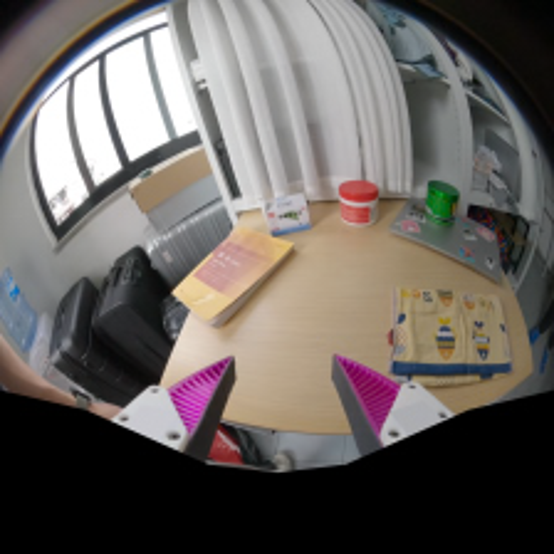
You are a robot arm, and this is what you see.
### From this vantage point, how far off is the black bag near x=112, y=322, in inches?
~23.0 in

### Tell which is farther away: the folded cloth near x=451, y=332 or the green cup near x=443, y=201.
the green cup

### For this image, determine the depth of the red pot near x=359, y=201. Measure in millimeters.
~439 mm

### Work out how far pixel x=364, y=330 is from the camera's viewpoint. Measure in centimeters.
~30.1 cm

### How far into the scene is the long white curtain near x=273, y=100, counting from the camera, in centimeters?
~38.7 cm

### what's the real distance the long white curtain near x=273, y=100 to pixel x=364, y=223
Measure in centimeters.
~37.7 cm

